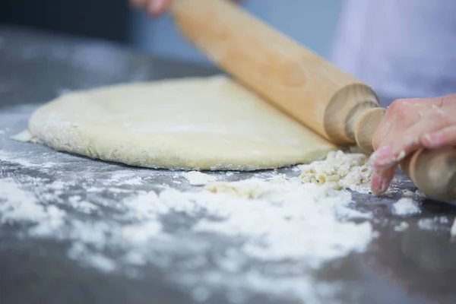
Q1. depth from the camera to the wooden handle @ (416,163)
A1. 69.3 cm.

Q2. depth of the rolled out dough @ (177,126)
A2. 84.6 cm.

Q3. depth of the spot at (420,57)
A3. 100.7 cm.

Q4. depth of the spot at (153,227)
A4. 66.1 cm.

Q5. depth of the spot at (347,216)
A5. 69.5 cm.

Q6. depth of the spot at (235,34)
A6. 102.4 cm.

